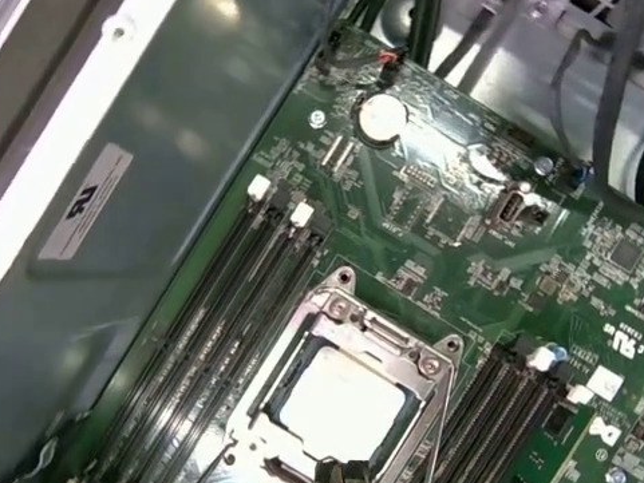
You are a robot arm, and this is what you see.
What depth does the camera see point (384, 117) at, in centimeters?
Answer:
Around 23.1 centimeters.
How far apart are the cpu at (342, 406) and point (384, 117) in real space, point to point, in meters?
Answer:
Around 0.125 meters.
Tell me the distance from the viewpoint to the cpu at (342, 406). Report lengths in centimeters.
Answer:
Around 22.2 centimeters.
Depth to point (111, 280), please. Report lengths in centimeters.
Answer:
Around 16.8 centimeters.
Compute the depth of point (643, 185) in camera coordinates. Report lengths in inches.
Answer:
Around 9.5 inches.
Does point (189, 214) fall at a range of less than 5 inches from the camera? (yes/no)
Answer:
No.
